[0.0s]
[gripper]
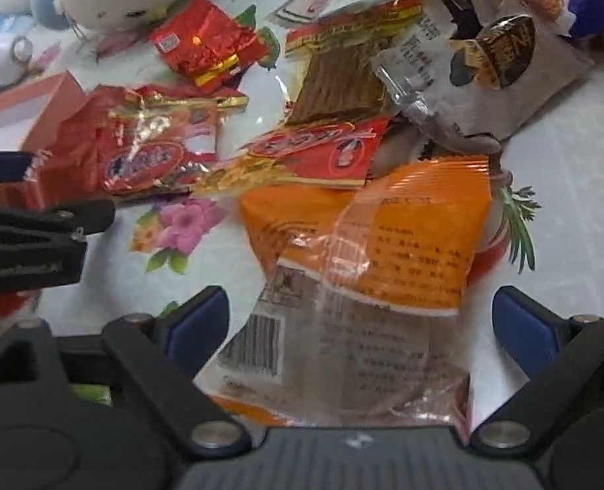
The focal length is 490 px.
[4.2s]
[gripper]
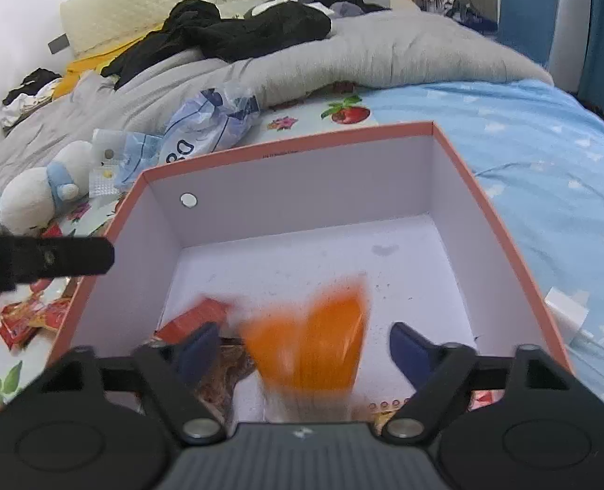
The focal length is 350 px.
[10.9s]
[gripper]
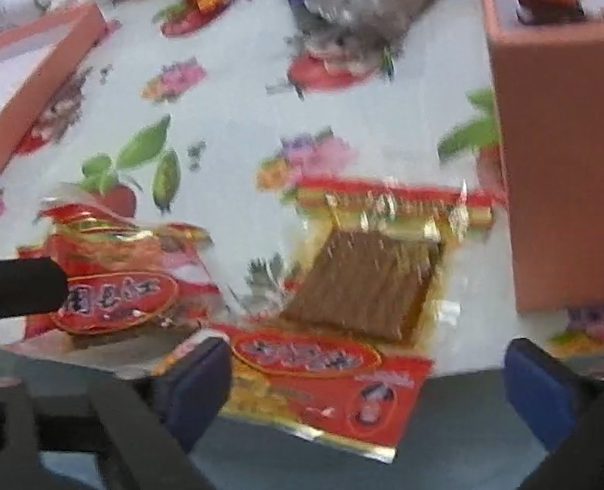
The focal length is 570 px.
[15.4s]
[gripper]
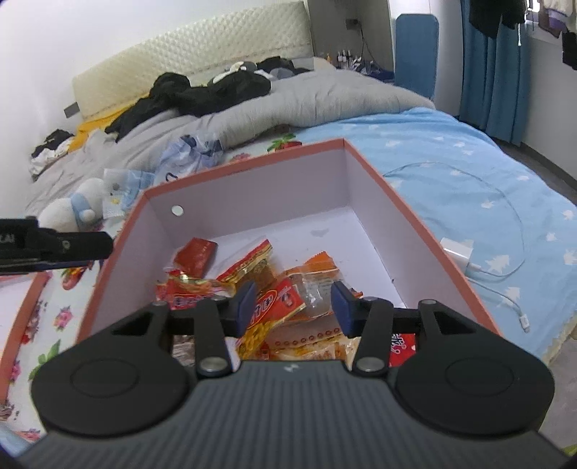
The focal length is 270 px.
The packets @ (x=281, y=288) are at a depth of 25.7 cm.
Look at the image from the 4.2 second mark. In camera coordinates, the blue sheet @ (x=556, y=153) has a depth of 41.4 cm.
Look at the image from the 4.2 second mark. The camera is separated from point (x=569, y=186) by 36.1 cm.
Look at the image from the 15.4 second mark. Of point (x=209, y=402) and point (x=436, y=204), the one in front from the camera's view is point (x=209, y=402).
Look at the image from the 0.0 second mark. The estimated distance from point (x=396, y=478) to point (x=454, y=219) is 11.6 cm.
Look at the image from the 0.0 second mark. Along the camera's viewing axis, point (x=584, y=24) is 19.0 cm out.
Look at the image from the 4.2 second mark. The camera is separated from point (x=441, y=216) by 32.6 cm.
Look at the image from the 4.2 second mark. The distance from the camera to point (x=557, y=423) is 4.7 cm.
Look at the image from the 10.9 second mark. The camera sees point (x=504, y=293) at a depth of 21.4 cm.
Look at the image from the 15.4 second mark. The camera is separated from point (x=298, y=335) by 25.8 cm.
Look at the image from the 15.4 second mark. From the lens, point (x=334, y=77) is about 85.5 cm away.
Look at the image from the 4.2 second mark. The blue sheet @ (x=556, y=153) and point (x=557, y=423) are 53.1 cm apart.
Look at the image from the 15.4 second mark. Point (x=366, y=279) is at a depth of 30.4 cm.
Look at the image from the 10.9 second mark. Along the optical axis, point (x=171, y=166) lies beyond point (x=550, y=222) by 17.7 cm.
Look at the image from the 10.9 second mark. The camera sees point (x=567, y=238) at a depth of 16.7 cm.
